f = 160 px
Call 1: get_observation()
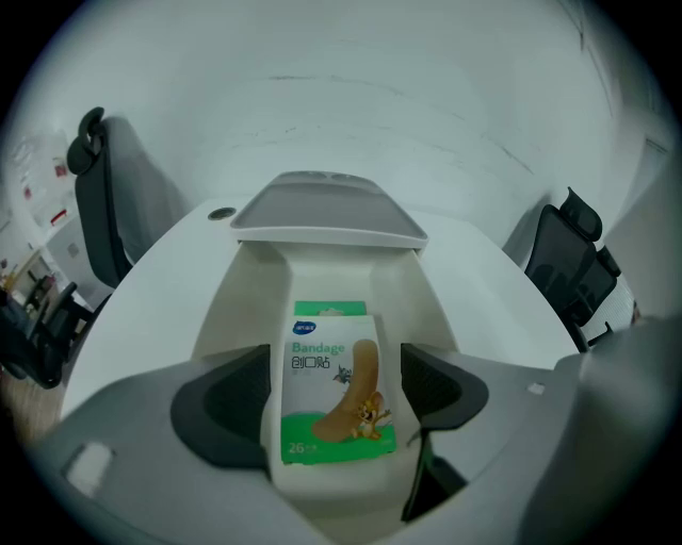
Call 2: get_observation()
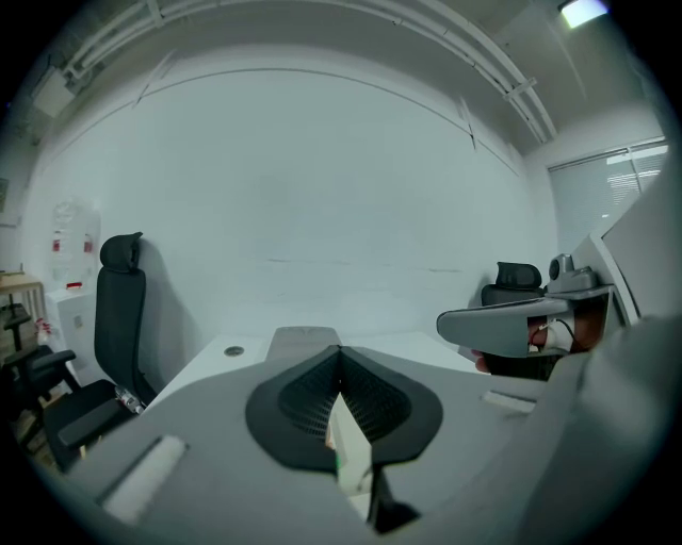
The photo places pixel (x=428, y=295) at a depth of 75.3 centimetres.
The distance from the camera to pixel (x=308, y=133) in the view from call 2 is 57.9 centimetres.
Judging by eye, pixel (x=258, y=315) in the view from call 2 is 57.4 centimetres from the camera.
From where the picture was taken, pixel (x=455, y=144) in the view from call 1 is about 34.2 centimetres away.
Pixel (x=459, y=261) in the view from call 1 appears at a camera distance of 29.2 centimetres.
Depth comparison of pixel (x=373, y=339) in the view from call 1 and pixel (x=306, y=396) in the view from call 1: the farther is pixel (x=373, y=339) in the view from call 1.
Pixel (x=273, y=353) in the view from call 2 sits 35.3 centimetres from the camera.
